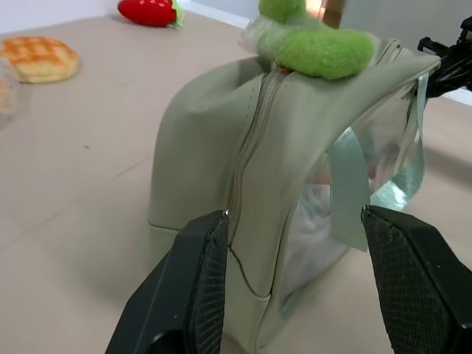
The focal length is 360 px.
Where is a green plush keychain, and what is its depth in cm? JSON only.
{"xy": [286, 35], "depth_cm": 15.7}
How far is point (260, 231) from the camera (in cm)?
16.1
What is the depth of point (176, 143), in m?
0.162
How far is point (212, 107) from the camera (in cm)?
15.6
